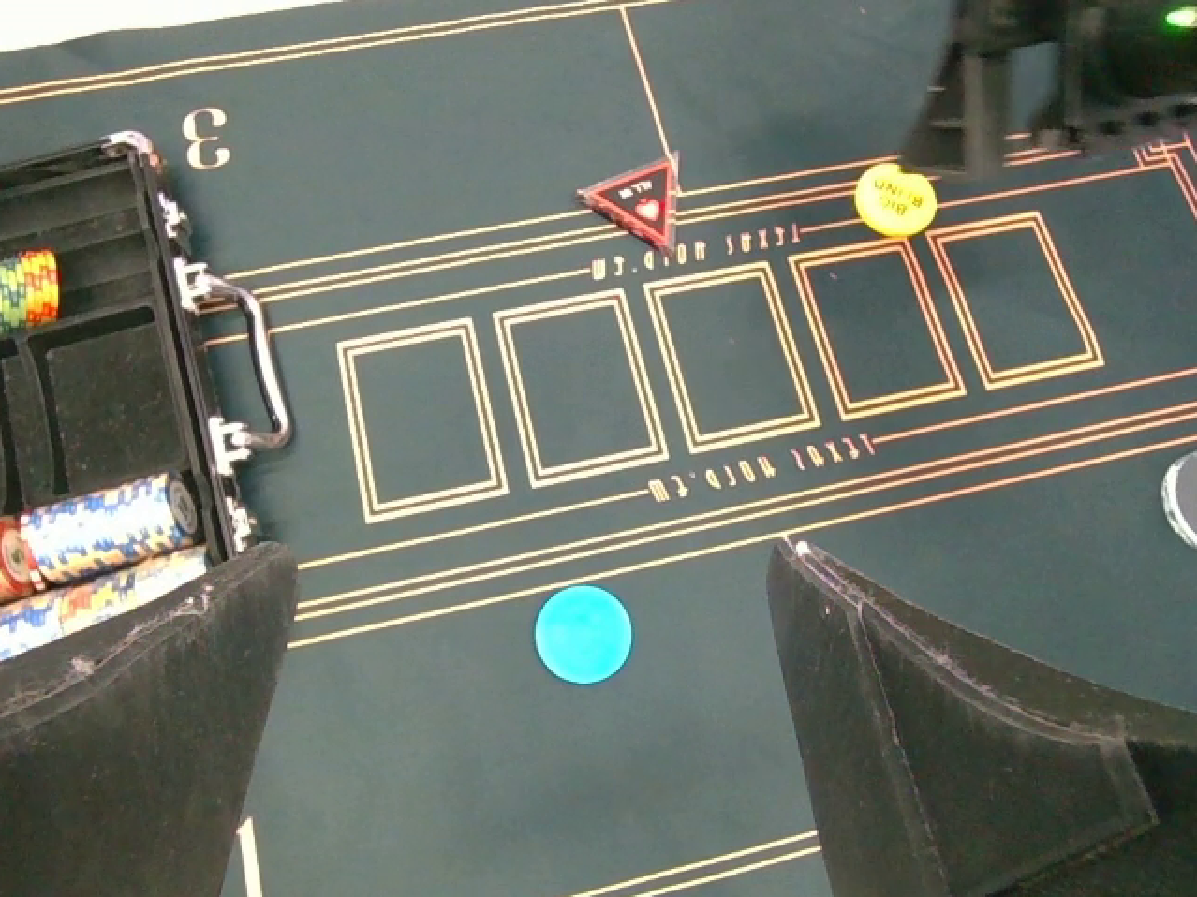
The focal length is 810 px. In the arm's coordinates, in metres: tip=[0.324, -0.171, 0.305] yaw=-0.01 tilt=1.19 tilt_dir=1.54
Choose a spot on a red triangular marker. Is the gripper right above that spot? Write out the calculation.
Red triangular marker: at (630, 197)
Where the gripper would land: (527, 669)
Error right in the picture ≈ 0.059 m
Error up in the picture ≈ 0.279 m
Picture right, in the arm's axes = (cos(yaw), sin(yaw)) = (cos(-0.01), sin(-0.01)) = (1.000, -0.010)
Picture up, in the arm's axes = (-sin(yaw), cos(yaw)) = (0.010, 1.000)
Move = error right × picture right + error up × picture up = 0.059 × (1.000, -0.010) + 0.279 × (0.010, 1.000) = (0.062, 0.278) m
Goal = tip + move = (0.324, -0.171) + (0.062, 0.278) = (0.386, 0.107) m
Distance to move = √(0.062² + 0.278²) = 0.285 m
Lined up (within 0.02 m)? 0.285 ≥ 0.02, so no
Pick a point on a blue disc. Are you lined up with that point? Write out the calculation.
Blue disc: at (581, 626)
Where the gripper would land: (527, 669)
Error right in the picture ≈ 0.029 m
Error up in the picture ≈ 0.022 m
Picture right, in the arm's axes = (cos(yaw), sin(yaw)) = (cos(-0.01), sin(-0.01)) = (1.000, -0.010)
Picture up, in the arm's axes = (-sin(yaw), cos(yaw)) = (0.010, 1.000)
Move = error right × picture right + error up × picture up = 0.029 × (1.000, -0.010) + 0.022 × (0.010, 1.000) = (0.029, 0.022) m
Goal = tip + move = (0.324, -0.171) + (0.029, 0.022) = (0.353, -0.149) m
Distance to move = √(0.029² + 0.022²) = 0.036 m
Lined up (within 0.02 m)? 0.036 ≥ 0.02, so no
